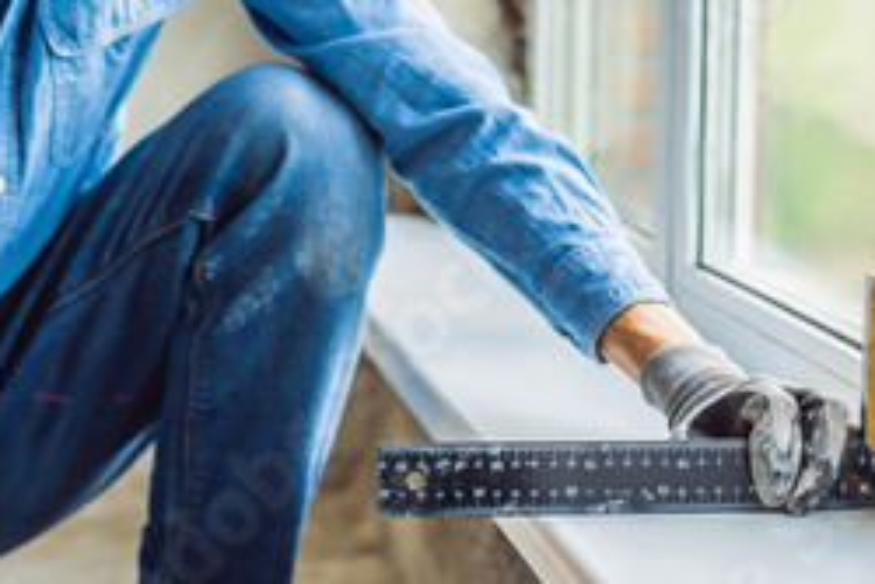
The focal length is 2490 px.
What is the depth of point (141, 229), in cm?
168.7
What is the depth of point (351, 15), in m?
1.705
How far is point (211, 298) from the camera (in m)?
1.676
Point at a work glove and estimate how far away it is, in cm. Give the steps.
Pixel: (754, 417)
Edges: (649, 358), (834, 470)
Span in pixels = sqrt((834 - 649)**2 + (470 - 358)**2) = 216 px
True span ~ 13.0 cm
Depth = focal length * true span / span in pixels = 2490 * 13.0 / 216 = 149.9 cm
